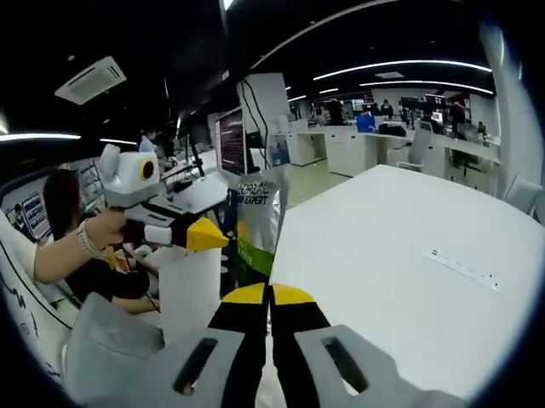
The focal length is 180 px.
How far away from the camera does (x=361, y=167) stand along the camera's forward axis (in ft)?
7.445

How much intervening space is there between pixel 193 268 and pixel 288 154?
361.2cm

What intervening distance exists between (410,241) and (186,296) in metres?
0.565

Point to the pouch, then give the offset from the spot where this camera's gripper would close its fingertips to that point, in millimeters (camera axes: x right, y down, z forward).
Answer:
[255,218], offset (-22, -45, 9)

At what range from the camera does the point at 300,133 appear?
3191 millimetres

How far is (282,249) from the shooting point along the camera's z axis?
0.453m

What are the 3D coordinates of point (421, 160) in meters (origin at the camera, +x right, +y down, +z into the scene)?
(1.452, -0.430, 1.241)

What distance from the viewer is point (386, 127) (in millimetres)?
1867

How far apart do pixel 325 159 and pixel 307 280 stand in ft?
12.164

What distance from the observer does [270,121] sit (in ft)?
13.020

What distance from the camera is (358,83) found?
391.8cm

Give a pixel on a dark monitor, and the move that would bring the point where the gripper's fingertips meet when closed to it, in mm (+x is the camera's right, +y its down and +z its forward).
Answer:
[229, 140], offset (-154, -281, 466)

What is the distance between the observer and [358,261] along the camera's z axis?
35.1 cm

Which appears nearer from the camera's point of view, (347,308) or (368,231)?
(347,308)

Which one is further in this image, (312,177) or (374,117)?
(312,177)

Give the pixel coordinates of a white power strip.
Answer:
[460,265]

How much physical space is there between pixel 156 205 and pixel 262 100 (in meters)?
4.347

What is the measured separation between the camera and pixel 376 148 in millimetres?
2217

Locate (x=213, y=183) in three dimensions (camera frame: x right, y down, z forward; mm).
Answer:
(-216, -83, 660)

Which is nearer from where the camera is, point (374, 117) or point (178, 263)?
point (178, 263)
